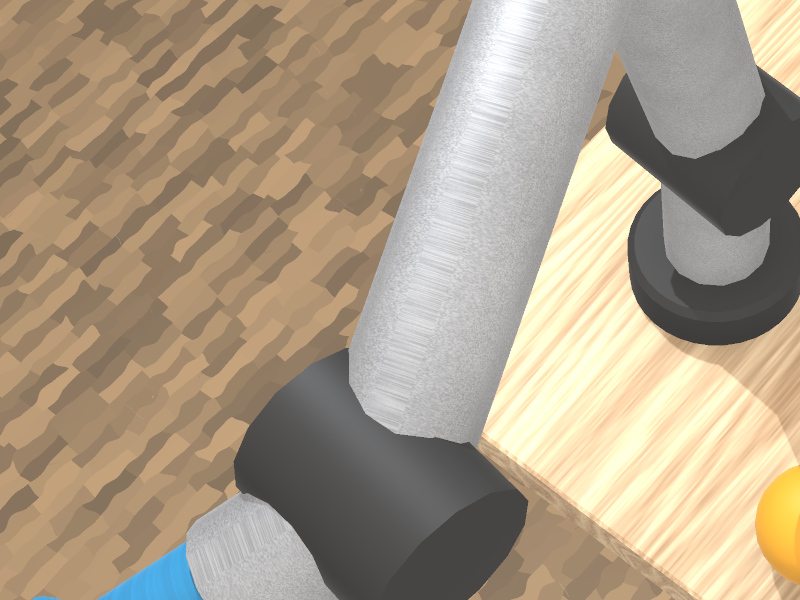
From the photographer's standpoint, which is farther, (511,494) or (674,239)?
(674,239)

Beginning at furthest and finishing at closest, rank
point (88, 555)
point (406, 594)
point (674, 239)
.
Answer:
1. point (88, 555)
2. point (674, 239)
3. point (406, 594)

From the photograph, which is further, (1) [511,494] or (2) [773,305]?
(2) [773,305]

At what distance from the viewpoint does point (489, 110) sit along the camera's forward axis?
650mm

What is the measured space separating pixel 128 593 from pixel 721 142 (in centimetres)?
36.1

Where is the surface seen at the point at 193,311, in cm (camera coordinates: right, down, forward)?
(-23.4, 1.3, 205.0)

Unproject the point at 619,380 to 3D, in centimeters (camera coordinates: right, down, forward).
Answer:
(12.2, 4.5, 100.5)

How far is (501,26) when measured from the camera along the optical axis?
654 mm

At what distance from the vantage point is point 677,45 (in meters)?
0.77

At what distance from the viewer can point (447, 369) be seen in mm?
643

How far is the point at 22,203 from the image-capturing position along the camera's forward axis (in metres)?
2.16

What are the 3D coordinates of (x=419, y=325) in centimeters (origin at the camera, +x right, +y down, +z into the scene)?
(0.7, 0.9, 64.4)

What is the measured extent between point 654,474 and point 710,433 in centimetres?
3.9

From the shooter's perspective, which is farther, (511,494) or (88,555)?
(88,555)

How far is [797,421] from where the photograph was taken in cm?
97.6

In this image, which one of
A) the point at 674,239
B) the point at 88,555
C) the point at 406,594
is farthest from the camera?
the point at 88,555

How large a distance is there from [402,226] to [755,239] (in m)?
0.35

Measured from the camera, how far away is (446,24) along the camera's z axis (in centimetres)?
219.8

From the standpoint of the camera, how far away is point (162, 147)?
7.127 feet

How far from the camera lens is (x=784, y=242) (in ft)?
3.25

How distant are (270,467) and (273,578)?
0.132 ft

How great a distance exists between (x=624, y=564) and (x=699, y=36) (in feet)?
3.68

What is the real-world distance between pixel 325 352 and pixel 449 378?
135.8cm
